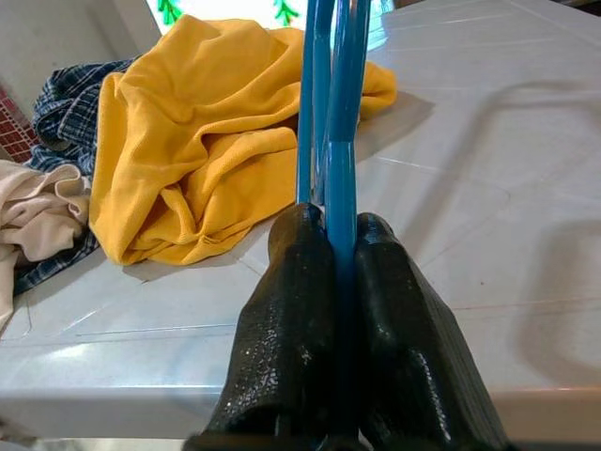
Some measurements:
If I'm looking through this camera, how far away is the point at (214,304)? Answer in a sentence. That's 7.3 inches.
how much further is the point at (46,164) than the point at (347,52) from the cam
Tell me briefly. About 11.3 inches.
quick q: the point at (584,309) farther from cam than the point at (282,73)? no
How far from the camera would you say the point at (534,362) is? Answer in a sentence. Its depth is about 4.8 inches.
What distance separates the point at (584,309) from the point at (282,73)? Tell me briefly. 8.8 inches
